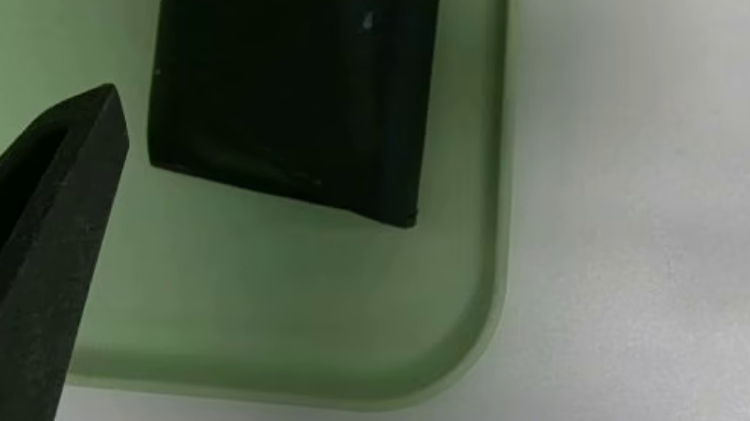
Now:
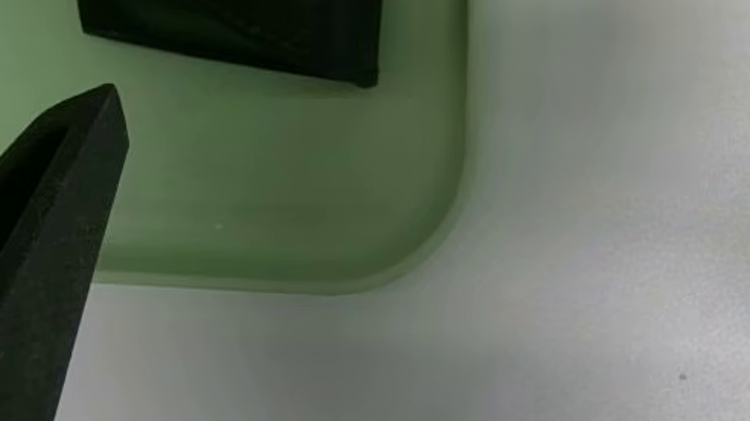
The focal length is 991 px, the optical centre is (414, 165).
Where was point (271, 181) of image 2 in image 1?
[314, 305]
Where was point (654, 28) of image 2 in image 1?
[666, 179]
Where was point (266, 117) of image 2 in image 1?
[312, 247]
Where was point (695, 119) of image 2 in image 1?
[702, 262]
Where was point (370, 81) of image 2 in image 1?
[409, 222]
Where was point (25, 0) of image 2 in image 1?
hidden
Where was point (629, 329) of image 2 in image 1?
out of view
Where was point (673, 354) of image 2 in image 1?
out of view
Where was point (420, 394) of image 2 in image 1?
out of view
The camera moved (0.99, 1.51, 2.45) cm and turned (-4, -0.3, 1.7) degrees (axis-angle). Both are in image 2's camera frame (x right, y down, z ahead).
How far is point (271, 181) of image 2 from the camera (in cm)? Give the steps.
Match in image 1: (314, 305)
Lens distortion: small
With the camera's turn undone = (314, 305) rotated by (4, 0.3, -1.7) degrees = (323, 238)
Disparity in y = 238 - 181 = 57 px
Pixels from centre = 238 - 165 = 73 px
Depth = (focal length * move down - pixels from centre * move ahead) / disparity = (991 * 1.51 - 73 * 2.45) / 57 = (1496.41 - 178.85) / 57 = 1317.56 / 57 = 23.1 cm
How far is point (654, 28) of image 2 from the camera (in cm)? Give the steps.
Match in image 1: (666, 179)
Lens distortion: small
With the camera's turn undone = (666, 179) rotated by (4, 0.3, -1.7) degrees = (671, 102)
Disparity in y = 102 - 28 = 74 px
Pixels from centre = 102 - 165 = -63 px
Depth = (focal length * move down - pixels from centre * move ahead) / disparity = (991 * 1.51 - (-63) * 2.45) / 74 = (1496.41 - (-154.35)) / 74 = 1650.76 / 74 = 22.3 cm
